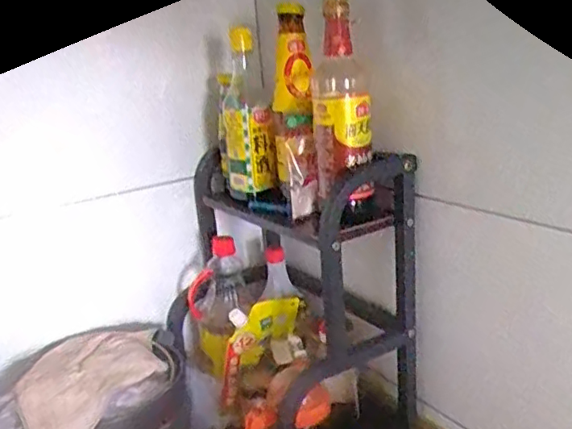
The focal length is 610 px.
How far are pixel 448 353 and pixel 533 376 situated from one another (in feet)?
0.38

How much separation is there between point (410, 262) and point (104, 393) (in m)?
0.42

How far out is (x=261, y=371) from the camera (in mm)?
884

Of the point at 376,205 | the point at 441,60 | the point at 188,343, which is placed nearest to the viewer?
the point at 376,205

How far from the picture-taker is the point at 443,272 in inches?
31.54

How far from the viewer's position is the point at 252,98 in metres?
0.88

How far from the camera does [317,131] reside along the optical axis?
2.448ft

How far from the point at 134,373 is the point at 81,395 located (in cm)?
6.9

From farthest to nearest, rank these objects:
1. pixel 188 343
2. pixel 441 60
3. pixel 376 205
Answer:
pixel 188 343 → pixel 441 60 → pixel 376 205

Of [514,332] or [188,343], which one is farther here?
[188,343]

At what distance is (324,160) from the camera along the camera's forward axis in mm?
739

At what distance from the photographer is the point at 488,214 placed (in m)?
0.79

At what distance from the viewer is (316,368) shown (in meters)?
0.77

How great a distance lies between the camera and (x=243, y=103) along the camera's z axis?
864 mm

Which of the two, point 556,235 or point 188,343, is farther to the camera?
point 188,343

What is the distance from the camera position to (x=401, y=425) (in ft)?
2.74

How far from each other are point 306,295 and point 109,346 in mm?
299

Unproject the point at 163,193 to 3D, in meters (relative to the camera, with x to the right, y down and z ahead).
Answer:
(-0.220, -0.037, 1.089)

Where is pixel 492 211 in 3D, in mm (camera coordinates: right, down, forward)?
(267, -4, 787)

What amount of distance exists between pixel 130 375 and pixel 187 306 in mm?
193

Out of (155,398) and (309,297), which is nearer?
(155,398)

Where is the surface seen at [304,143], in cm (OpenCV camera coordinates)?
(2.4, -9.2, 78.3)

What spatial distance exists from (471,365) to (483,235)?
18.1 cm
